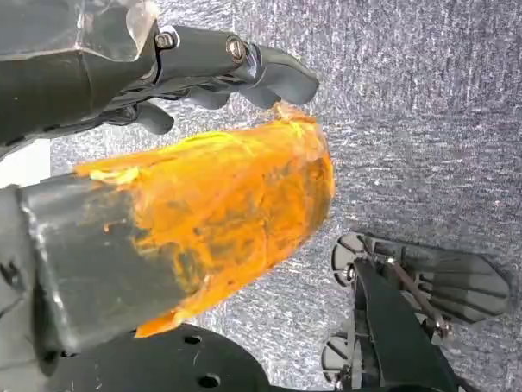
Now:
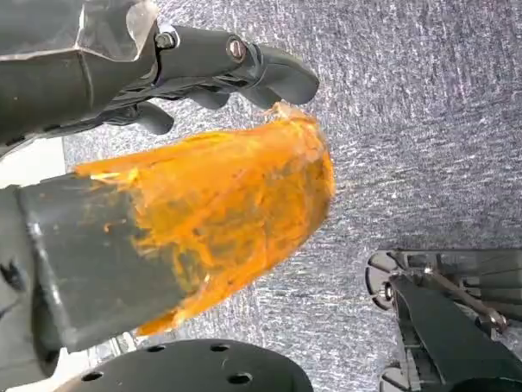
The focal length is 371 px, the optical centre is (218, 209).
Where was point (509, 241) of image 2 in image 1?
[470, 246]
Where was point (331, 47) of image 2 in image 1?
[350, 16]
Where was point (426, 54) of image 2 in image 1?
[443, 46]
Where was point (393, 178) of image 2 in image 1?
[380, 165]
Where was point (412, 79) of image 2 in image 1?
[423, 70]
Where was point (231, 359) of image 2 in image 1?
[203, 353]
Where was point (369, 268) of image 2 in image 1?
[338, 245]
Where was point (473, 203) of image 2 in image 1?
[448, 205]
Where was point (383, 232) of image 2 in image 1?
[358, 215]
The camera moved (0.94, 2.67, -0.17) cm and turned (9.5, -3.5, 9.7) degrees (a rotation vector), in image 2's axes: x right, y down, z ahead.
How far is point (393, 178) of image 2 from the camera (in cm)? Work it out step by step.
Same point in image 1: (380, 165)
Lens distortion: small
With the camera's turn undone = (380, 165) rotated by (-9.5, 3.5, -9.7) degrees = (401, 197)
Shift in y = 197 - 178 = 19 px
Pixels from centre = 197 - 209 = -12 px
Depth = (focal length * move down - pixels from centre * move ahead) / shift = (371 * 2.67 - (-12) * (-0.17)) / 19 = (990.57 - 2.04) / 19 = 988.53 / 19 = 52.0 cm
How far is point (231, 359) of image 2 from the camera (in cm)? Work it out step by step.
Same point in image 1: (203, 353)
Lens distortion: small
With the camera's turn undone = (203, 353) rotated by (-9.5, 3.5, -9.7) degrees = (257, 428)
Shift in y = 428 - 359 = 69 px
Pixels from centre = 428 - 209 = 219 px
Depth = (focal length * move down - pixels from centre * move ahead) / shift = (371 * 2.67 - 219 * (-0.17)) / 69 = (990.57 - (-37.23)) / 69 = 1027.8 / 69 = 14.9 cm
